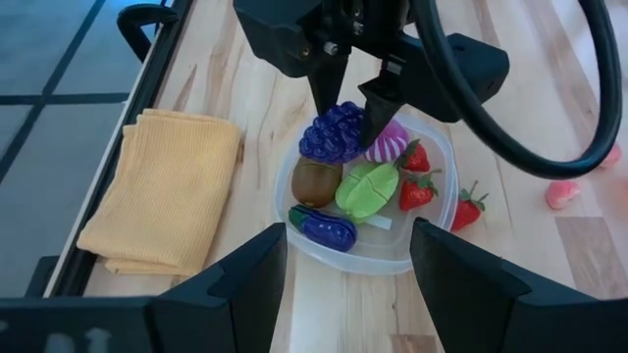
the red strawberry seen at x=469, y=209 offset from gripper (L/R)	136 mm to the right
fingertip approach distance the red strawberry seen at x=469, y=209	181 mm
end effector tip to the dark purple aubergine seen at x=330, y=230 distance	193 mm
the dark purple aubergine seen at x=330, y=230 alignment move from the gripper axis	2 mm to the right; 93 mm down
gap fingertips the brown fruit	205 mm
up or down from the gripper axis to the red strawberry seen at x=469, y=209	down
